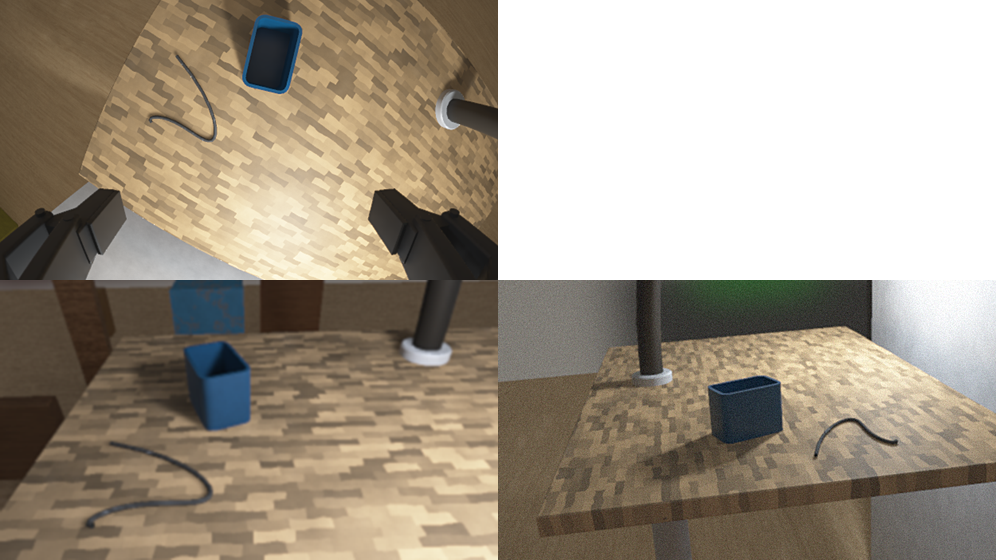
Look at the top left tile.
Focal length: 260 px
Depth of the bin located at column 272, row 54 from the viewer?
[A] 0.130 m
[B] 0.237 m
[C] 0.432 m
C
Is distance camera to the point at column 191, row 181 smaller than 1 m?
[A] No
[B] Yes
B
Estimate depth: the point at column 13, row 12.
[A] 4.848 m
[B] 2.383 m
[C] 0.576 m
[D] 1.172 m
D
What depth does the camera see the point at column 159, row 209 at?
[A] 0.236 m
[B] 0.511 m
[C] 0.109 m
B
What depth would a depth sensor at the camera report for the point at column 164, row 100?
[A] 0.215 m
[B] 0.454 m
[C] 0.048 m
[D] 0.102 m
B
depth of the point at column 252, row 166
[A] 0.488 m
[B] 0.339 m
[C] 0.235 m
[D] 0.704 m
A
Check whether the point at column 326, row 63 lies at a greater depth than the point at column 168, row 253.
[A] No
[B] Yes
A
Measure the straight-line distance from the point at column 191, row 181 to the bin located at column 272, row 54.
[A] 1.230 m
[B] 0.463 m
[C] 0.755 m
[D] 0.284 m
D
